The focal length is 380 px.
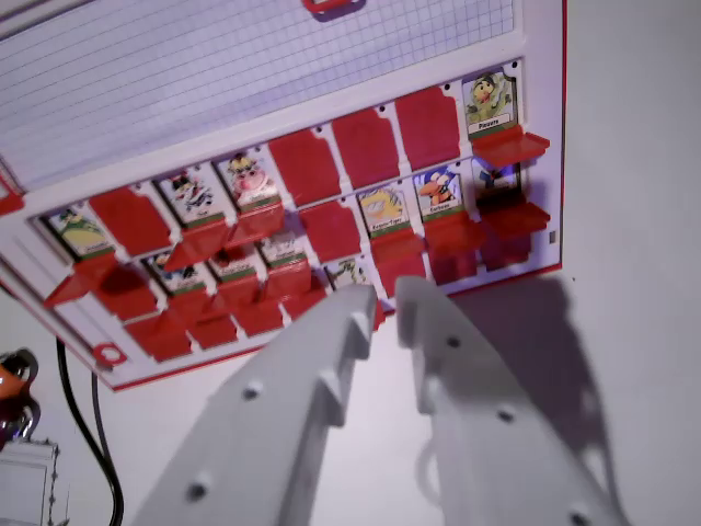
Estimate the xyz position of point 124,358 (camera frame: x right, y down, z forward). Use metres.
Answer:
(-0.145, 0.070, 0.243)

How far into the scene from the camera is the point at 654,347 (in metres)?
0.228

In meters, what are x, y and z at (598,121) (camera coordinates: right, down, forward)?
(0.167, -0.087, 0.258)

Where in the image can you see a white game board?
(537,164)

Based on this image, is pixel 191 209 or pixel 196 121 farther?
pixel 191 209

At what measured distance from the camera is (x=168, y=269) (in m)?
0.175

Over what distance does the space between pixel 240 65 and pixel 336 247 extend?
0.100 meters

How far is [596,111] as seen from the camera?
0.850ft

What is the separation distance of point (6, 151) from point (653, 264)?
1.164 ft

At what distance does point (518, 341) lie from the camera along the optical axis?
0.238 meters

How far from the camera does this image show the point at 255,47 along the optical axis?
0.519ft

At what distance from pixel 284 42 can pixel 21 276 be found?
0.612ft

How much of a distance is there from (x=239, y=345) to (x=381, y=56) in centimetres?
18.9

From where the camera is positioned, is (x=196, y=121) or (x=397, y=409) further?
(x=397, y=409)

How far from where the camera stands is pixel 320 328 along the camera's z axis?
8.2 cm

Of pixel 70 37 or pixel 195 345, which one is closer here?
pixel 70 37

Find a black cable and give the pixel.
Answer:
(82, 422)

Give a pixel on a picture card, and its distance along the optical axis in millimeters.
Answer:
(79,232), 196 millimeters

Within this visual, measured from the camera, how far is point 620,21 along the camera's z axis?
10.58 inches

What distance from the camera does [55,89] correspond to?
15.9 cm
